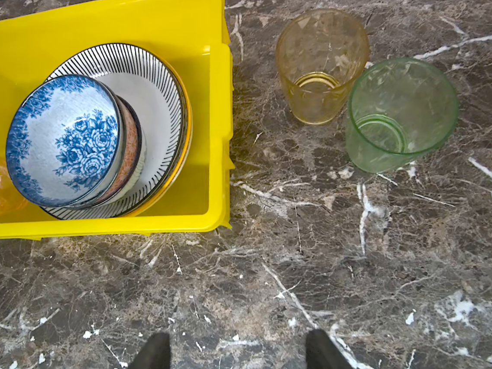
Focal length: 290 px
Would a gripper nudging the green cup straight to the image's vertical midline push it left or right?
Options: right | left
left
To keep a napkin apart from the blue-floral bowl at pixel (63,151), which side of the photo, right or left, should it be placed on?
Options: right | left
right
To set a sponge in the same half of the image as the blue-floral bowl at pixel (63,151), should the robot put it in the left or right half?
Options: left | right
left
